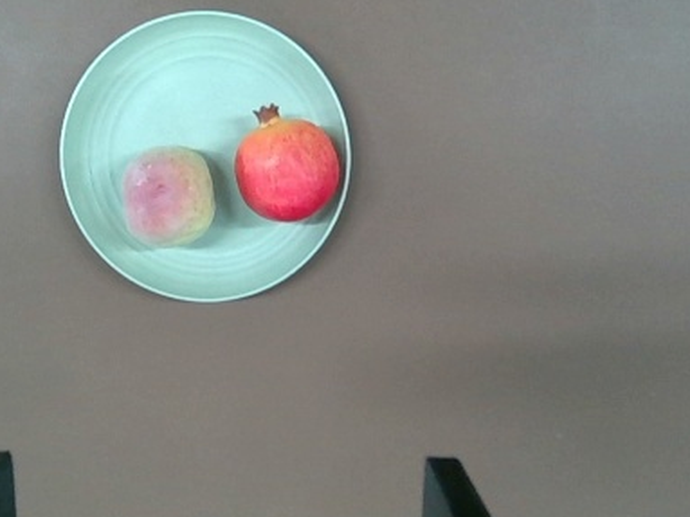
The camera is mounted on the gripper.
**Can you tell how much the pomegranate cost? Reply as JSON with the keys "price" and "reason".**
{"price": null, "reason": "I can't tell what it cost from the photo, as no price is visible."}

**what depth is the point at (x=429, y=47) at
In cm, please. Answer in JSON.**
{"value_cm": 55.3}

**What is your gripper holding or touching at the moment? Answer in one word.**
Nothing

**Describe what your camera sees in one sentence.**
A pomegranate and a pale pink-and-yellow fruit that looks like a peach sit on a light green plate on a plain grey-brown surface, with dark gripper tips at the bottom edge.

